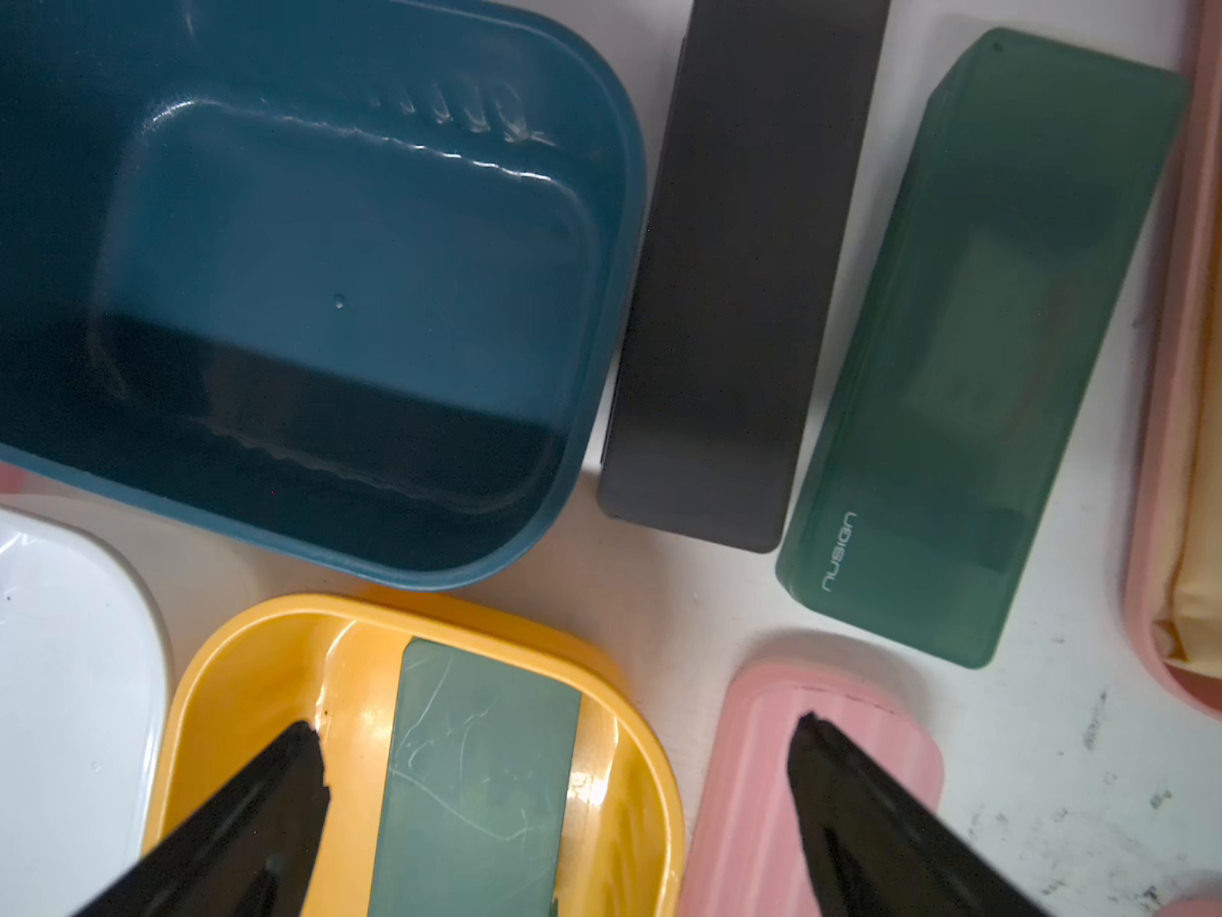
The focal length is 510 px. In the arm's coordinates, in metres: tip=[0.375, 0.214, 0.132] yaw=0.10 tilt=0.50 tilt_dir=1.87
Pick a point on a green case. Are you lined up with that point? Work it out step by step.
Green case: at (1044, 141)
Where the gripper would land: (587, 593)
Error right in the image ≈ 0.155 m
Error up in the image ≈ 0.153 m
Image right, in the arm's axes = (cos(yaw), sin(yaw)) = (cos(0.10), sin(0.10)) = (0.995, 0.100)
Image up, in the arm's axes = (-sin(yaw), cos(yaw)) = (-0.100, 0.995)
Move = error right × image right + error up × image up = 0.155 × (0.995, 0.100) + 0.153 × (-0.100, 0.995) = (0.139, 0.168) m
Goal = tip + move = (0.375, 0.214) + (0.139, 0.168) = (0.514, 0.382) m
Distance to move = √(0.139² + 0.168²) = 0.218 m
Lined up (within 0.02 m)? 0.218 ≥ 0.02, so no
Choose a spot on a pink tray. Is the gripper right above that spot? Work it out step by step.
Pink tray: at (744, 870)
Where the gripper would land: (587, 593)
Error right in the image ≈ 0.060 m
Error up in the image ≈ -0.093 m
Image right, in the arm's axes = (cos(yaw), sin(yaw)) = (cos(0.10), sin(0.10)) = (0.995, 0.100)
Image up, in the arm's axes = (-sin(yaw), cos(yaw)) = (-0.100, 0.995)
Move = error right × image right + error up × image up = 0.060 × (0.995, 0.100) + (-0.093) × (-0.100, 0.995) = (0.069, -0.087) m
Goal = tip + move = (0.375, 0.214) + (0.069, -0.087) = (0.444, 0.127) m
Distance to move = √(0.069² + (-0.087)²) = 0.111 m
Lined up (within 0.02 m)? 0.111 ≥ 0.02, so no
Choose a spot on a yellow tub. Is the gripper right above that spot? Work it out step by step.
Yellow tub: at (305, 657)
Where the gripper would land: (587, 593)
Error right in the image ≈ -0.116 m
Error up in the image ≈ -0.026 m
Image right, in the arm's axes = (cos(yaw), sin(yaw)) = (cos(0.10), sin(0.10)) = (0.995, 0.100)
Image up, in the arm's axes = (-sin(yaw), cos(yaw)) = (-0.100, 0.995)
Move = error right × image right + error up × image up = -0.116 × (0.995, 0.100) + (-0.026) × (-0.100, 0.995) = (-0.113, -0.037) m
Goal = tip + move = (0.375, 0.214) + (-0.113, -0.037) = (0.262, 0.177) m
Distance to move = √((-0.113)² + (-0.037)²) = 0.119 m
Lined up (within 0.02 m)? 0.119 ≥ 0.02, so no
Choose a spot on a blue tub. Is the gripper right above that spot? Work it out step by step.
Blue tub: at (265, 243)
Where the gripper would land: (587, 593)
Error right in the image ≈ -0.142 m
Error up in the image ≈ 0.139 m
Image right, in the arm's axes = (cos(yaw), sin(yaw)) = (cos(0.10), sin(0.10)) = (0.995, 0.100)
Image up, in the arm's axes = (-sin(yaw), cos(yaw)) = (-0.100, 0.995)
Move = error right × image right + error up × image up = -0.142 × (0.995, 0.100) + 0.139 × (-0.100, 0.995) = (-0.155, 0.124) m
Goal = tip + move = (0.375, 0.214) + (-0.155, 0.124) = (0.220, 0.338) m
Distance to move = √((-0.155)² + 0.124²) = 0.198 m
Lined up (within 0.02 m)? 0.198 ≥ 0.02, so no
